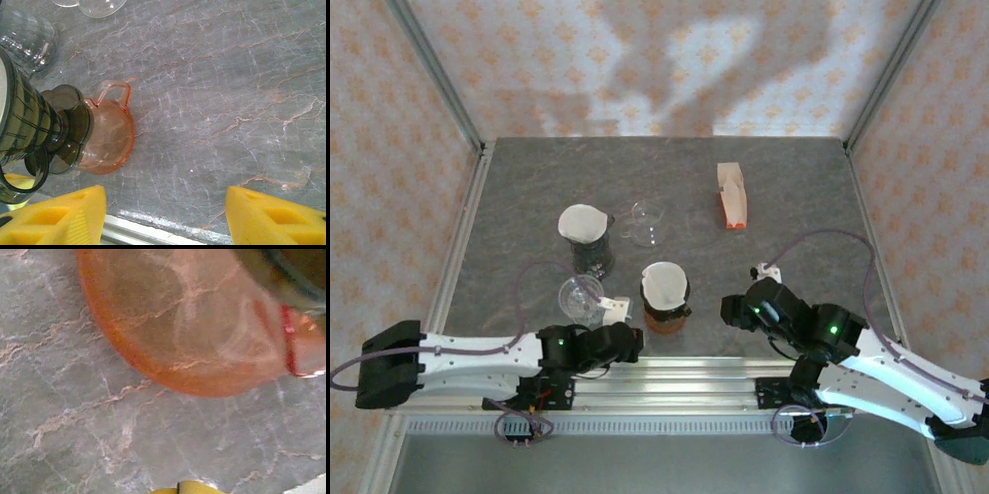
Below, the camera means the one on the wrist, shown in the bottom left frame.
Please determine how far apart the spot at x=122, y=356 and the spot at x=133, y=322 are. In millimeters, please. approximately 14 millimeters
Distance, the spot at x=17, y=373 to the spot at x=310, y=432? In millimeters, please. approximately 136 millimeters
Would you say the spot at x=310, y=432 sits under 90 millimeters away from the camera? nope
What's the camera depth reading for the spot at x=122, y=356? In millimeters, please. approximately 145 millimeters
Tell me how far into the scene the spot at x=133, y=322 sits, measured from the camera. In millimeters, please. approximately 142 millimeters
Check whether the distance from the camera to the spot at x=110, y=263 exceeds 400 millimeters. nope
